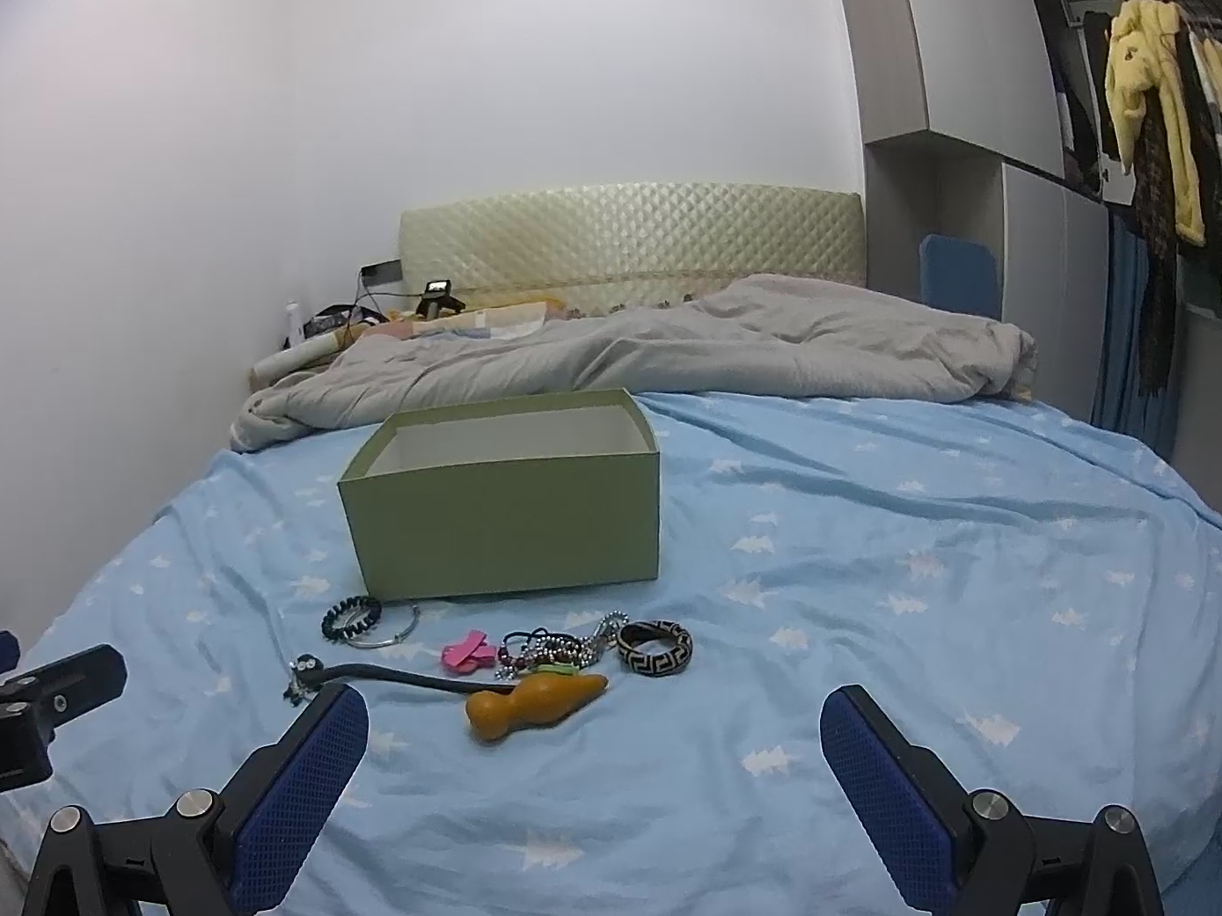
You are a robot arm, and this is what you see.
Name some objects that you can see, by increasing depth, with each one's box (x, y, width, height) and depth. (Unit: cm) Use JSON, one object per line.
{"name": "orange gourd", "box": [466, 672, 142, 70], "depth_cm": 29.0}
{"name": "black cord necklace", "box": [284, 654, 231, 51], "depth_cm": 32.9}
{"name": "pink hair clip", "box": [441, 630, 56, 45], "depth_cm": 34.2}
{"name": "black patterned bracelet", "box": [615, 620, 78, 57], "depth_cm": 35.3}
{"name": "silver chain bracelet", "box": [497, 612, 132, 67], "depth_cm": 35.7}
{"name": "green box", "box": [338, 390, 322, 211], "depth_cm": 38.1}
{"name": "black beaded bracelet", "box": [321, 595, 61, 48], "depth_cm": 40.2}
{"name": "gray blanket", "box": [231, 275, 804, 176], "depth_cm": 111.4}
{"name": "yellow headboard", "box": [399, 183, 467, 131], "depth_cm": 171.3}

